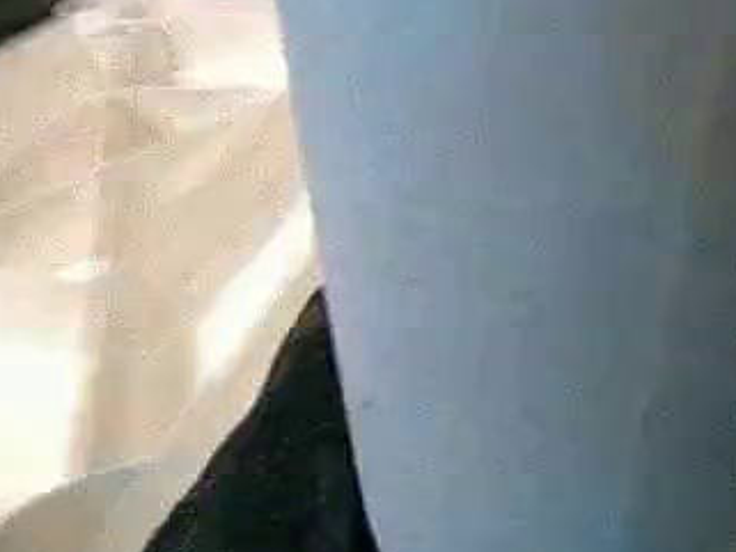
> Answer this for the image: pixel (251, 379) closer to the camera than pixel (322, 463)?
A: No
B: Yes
A: No
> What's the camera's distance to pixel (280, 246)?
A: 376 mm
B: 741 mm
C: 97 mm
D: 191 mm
A: 376 mm
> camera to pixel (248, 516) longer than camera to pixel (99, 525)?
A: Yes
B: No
B: No
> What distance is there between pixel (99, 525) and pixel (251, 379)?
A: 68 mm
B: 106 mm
A: 68 mm
